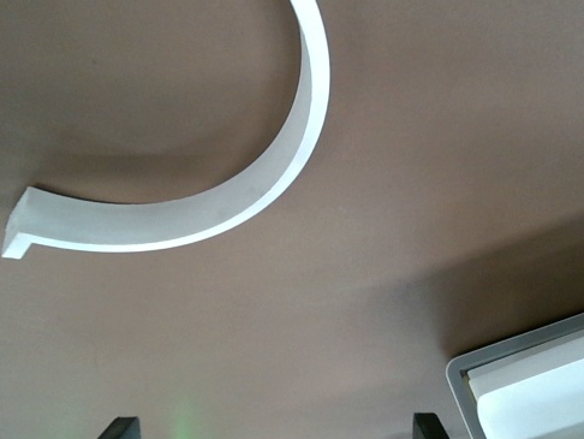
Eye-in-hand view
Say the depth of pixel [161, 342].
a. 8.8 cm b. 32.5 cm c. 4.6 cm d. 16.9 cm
b.

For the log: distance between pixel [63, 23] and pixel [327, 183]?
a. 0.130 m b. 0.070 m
a.

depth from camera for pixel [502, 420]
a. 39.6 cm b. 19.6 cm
a.

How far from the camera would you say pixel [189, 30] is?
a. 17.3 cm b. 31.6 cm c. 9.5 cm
a.

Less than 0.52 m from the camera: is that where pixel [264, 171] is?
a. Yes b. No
a.

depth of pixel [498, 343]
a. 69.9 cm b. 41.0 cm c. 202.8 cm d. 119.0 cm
b.

